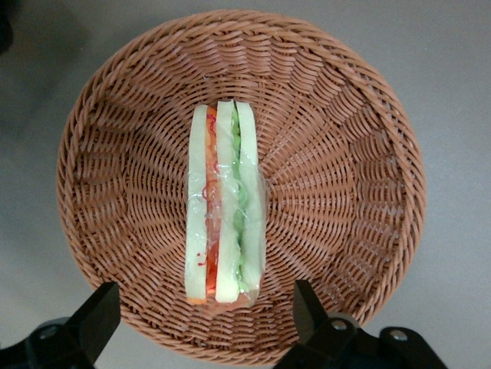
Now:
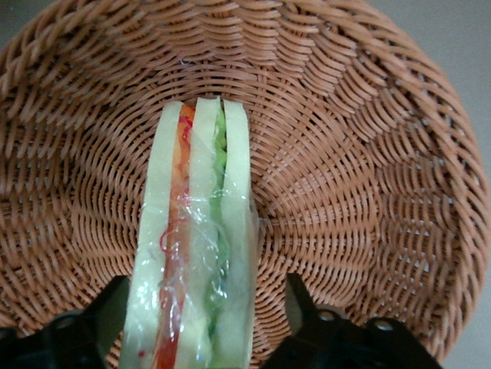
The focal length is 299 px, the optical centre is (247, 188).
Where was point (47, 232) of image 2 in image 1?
[111, 207]
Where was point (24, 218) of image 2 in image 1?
[97, 196]
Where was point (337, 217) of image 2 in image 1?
[323, 181]
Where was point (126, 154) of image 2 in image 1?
[167, 145]
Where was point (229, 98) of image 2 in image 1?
[239, 100]
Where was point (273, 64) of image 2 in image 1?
[269, 74]
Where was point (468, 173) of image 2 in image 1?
[405, 139]
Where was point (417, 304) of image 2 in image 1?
[383, 240]
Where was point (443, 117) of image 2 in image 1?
[384, 102]
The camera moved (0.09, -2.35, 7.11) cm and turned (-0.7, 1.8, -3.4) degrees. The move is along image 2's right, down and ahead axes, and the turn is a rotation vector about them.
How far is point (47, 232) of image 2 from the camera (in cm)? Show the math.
In image 1: (111, 207)
Lens distortion: small
With the camera's turn undone = (111, 207) rotated by (0.7, -1.8, 3.4) degrees = (99, 195)
Disparity in x = 99 - 47 = 52 px
Pixels from centre = 99 - 247 = -148 px
Depth = (focal length * move right - pixels from centre * move ahead) / disparity = (299 * 0.09 - (-148) * 7.11) / 52 = (26.91 - (-1052.28)) / 52 = 1079.19 / 52 = 20.8 cm
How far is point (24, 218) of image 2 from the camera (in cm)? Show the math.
In image 1: (97, 196)
Lens distortion: small
With the camera's turn undone = (97, 196) rotated by (0.7, -1.8, 3.4) degrees = (85, 183)
Disparity in x = 85 - 24 = 61 px
Pixels from centre = 85 - 247 = -162 px
Depth = (focal length * move right - pixels from centre * move ahead) / disparity = (299 * 0.09 - (-162) * 7.11) / 61 = (26.91 - (-1151.82)) / 61 = 1178.73 / 61 = 19.3 cm
